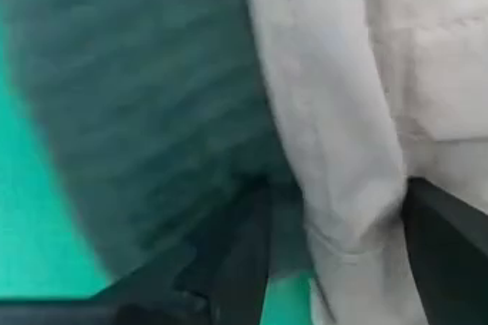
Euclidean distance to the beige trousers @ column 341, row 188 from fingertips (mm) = 10
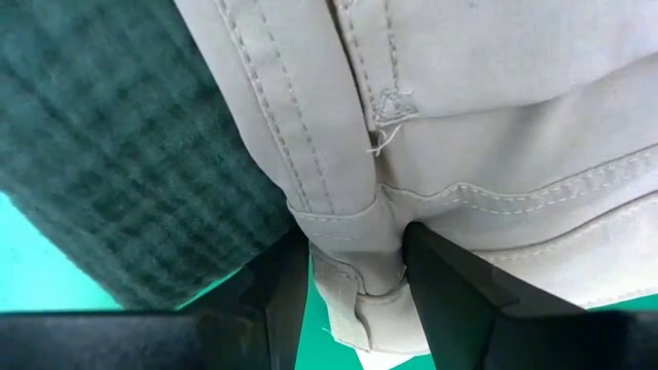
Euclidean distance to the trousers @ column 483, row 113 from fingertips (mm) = 53
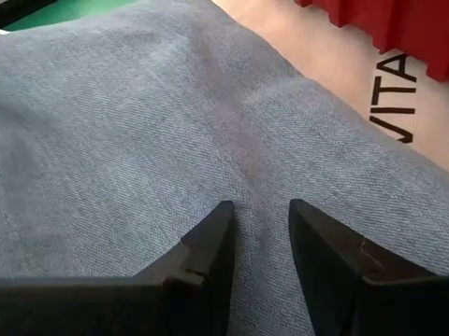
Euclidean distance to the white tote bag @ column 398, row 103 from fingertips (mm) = 104
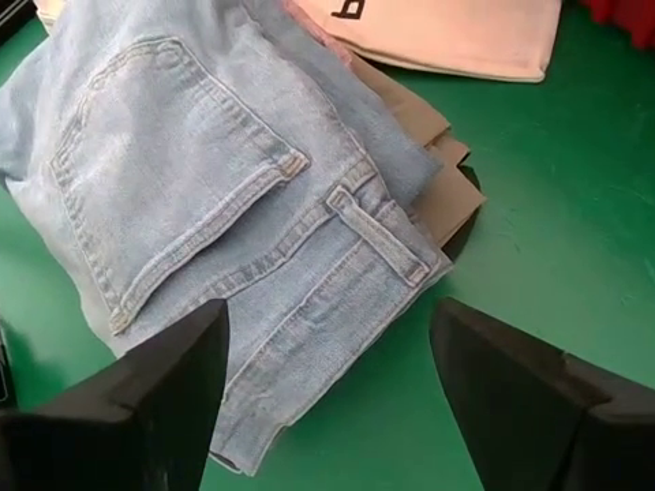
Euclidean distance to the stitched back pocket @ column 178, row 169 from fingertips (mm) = 191
